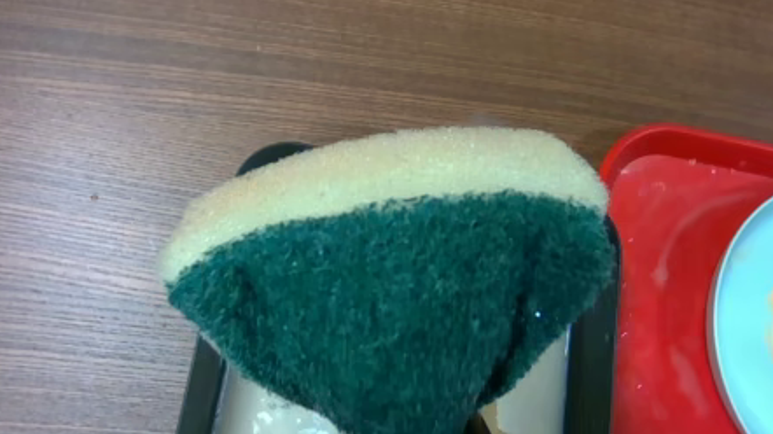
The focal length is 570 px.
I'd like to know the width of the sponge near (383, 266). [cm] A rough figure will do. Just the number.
4
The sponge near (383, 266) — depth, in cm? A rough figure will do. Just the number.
6
